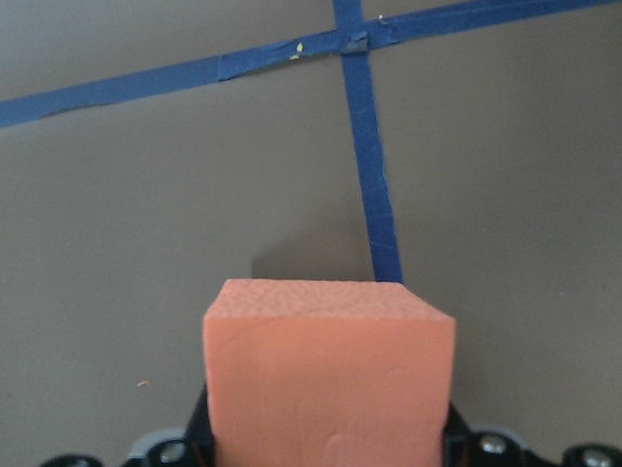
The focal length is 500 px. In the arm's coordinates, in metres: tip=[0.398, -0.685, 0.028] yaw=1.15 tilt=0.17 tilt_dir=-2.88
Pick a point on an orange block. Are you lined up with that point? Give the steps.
Orange block: pixel (328, 372)
Where the gripper would land: (317, 397)
Offset right in the image ~ 0.005 m
Offset up in the image ~ 0.020 m
Image right, in the arm's axes = (cos(yaw), sin(yaw)) = (cos(1.15), sin(1.15)) = (0.408, 0.913)
Image up, in the arm's axes = (-sin(yaw), cos(yaw)) = (-0.913, 0.408)
Move = offset right * image right + offset up * image up = 0.005 * (0.408, 0.913) + 0.020 * (-0.913, 0.408) = (-0.016, 0.013) m
Target = tip + move = (0.398, -0.685) + (-0.016, 0.013) = (0.382, -0.672) m
Distance to move = sqrt((-0.016)**2 + 0.013**2) = 0.021 m
Lined up (within 0.02 m)? 0.021 >= 0.02, so no
